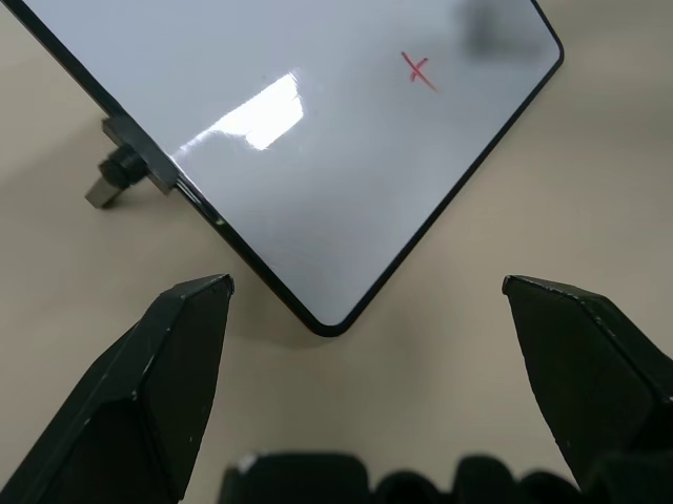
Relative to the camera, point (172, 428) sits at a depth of 6.7 centimetres.
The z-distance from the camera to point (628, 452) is 6.3 centimetres.
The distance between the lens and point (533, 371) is 9.0 centimetres.
